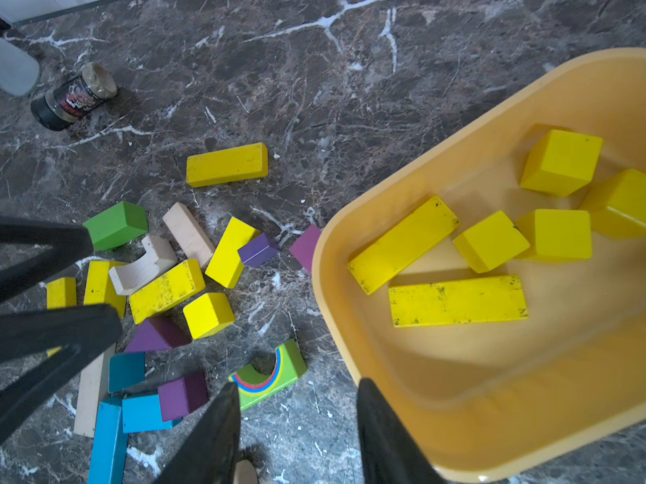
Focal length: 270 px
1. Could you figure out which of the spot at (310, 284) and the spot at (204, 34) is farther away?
the spot at (204, 34)
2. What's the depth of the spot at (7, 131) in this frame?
38.4 cm
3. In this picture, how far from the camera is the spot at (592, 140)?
20.0 cm
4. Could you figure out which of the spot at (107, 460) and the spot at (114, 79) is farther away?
the spot at (114, 79)
